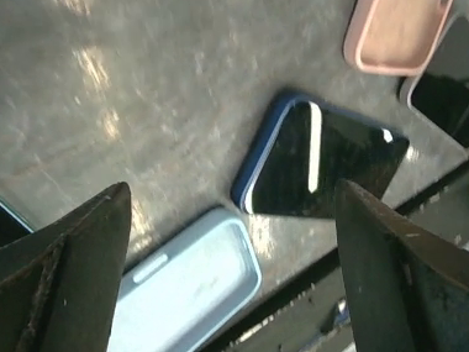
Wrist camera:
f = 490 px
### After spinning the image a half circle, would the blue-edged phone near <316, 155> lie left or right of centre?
left

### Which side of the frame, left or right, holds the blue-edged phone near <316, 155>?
right

